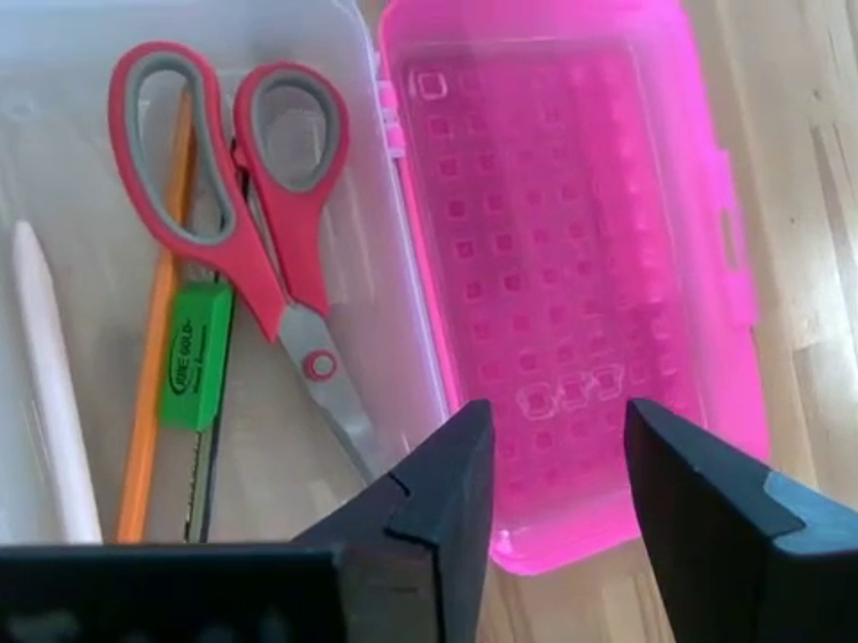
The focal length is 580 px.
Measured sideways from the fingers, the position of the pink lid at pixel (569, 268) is 1.4 centimeters right.
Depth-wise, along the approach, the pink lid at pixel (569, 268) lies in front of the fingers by 15.4 centimeters.
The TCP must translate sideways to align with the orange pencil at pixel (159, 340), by 13.0 centimeters left.
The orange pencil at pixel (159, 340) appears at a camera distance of 19.5 centimeters.
